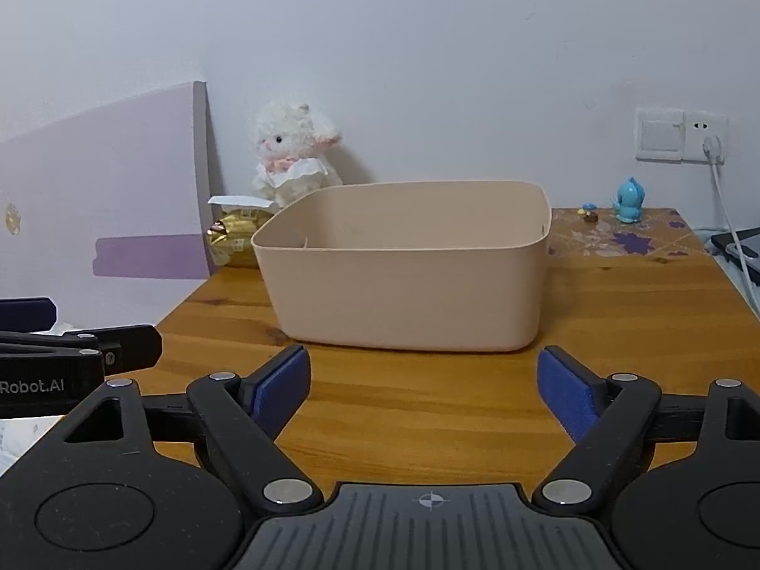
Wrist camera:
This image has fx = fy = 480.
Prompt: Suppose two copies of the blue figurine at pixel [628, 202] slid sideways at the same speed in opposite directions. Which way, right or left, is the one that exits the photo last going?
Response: left

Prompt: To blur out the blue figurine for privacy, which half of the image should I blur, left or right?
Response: right

